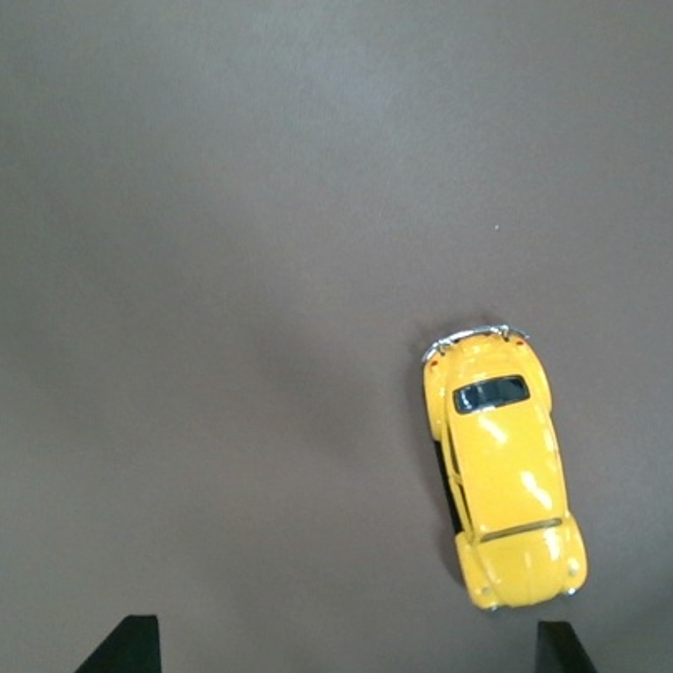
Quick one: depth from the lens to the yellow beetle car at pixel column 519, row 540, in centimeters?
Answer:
24
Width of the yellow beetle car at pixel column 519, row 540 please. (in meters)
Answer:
0.04
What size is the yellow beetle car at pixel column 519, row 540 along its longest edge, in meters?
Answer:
0.11
